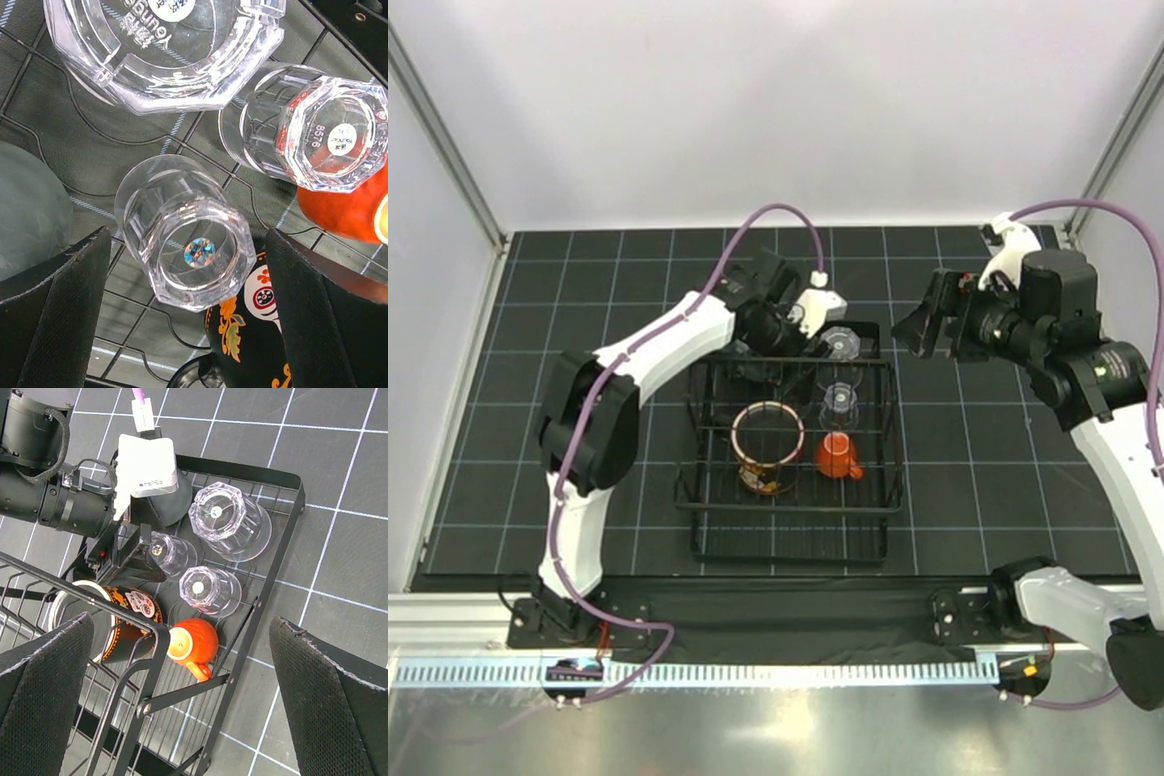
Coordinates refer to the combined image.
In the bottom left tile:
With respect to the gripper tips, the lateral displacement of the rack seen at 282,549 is five inches to the right.
